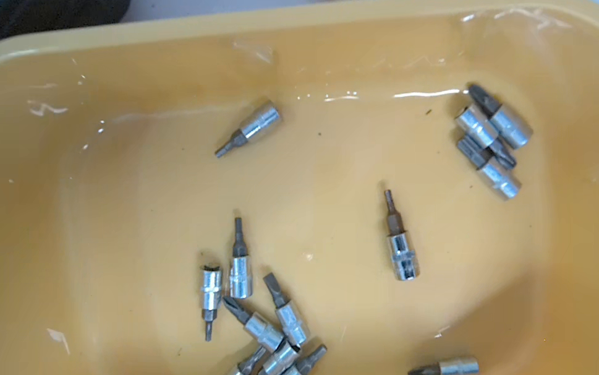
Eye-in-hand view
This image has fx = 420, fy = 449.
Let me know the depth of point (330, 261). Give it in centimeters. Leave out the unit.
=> 19.4
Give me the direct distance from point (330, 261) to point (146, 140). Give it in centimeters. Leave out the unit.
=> 9.8
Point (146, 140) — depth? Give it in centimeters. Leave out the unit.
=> 19.7
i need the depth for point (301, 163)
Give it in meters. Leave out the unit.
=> 0.193
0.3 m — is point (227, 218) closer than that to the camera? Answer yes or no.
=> yes
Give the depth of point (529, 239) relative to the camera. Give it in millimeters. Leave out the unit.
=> 185
